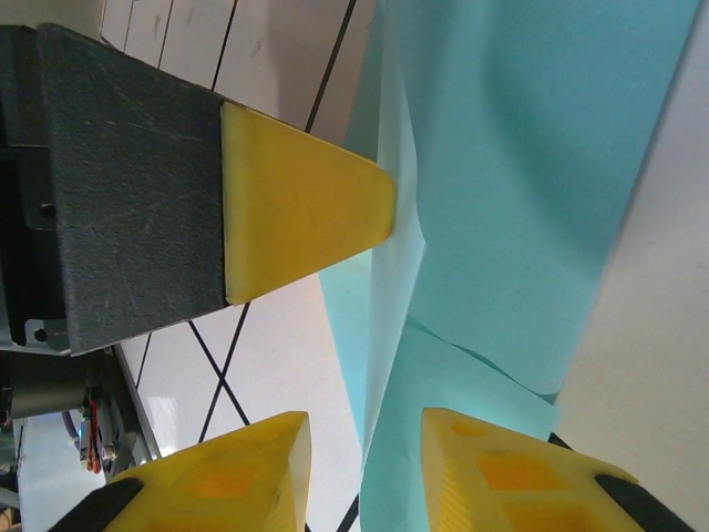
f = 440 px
Question: Less than 3 cm between the lens and the spot at pixel (276,482)?
Answer: no

Question: How far from the camera would you say the spot at pixel (71,433) is? Round it.
Answer: 42 cm

Question: For the spot at pixel (248,50) and the spot at pixel (450,132), which is farther from the camera?
Answer: the spot at pixel (248,50)

Question: Estimate the camera's range to the spot at pixel (73,316). Round it.
Answer: 8 cm

